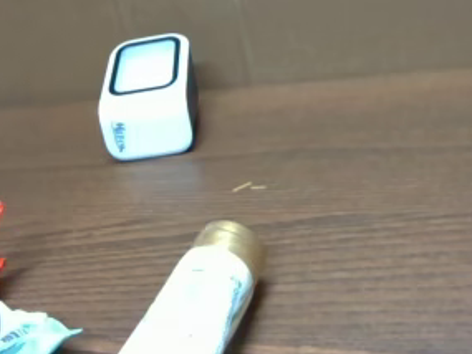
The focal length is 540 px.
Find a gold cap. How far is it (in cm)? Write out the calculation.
Position in the image: (227, 235)
Edge pixels: (205, 228), (263, 260)
Apparent size = √((263 - 205)² + (260 - 228)²) = 66 px
Actual size ≈ 4.3 cm
Depth = focal length · actual size / apparent size = 540 · 4.3 / 66 = 35.2 cm
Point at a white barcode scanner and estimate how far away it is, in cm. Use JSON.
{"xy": [149, 96], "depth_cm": 52.3}
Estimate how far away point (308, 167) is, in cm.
47.1
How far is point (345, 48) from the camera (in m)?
0.620
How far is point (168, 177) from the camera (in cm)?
50.1
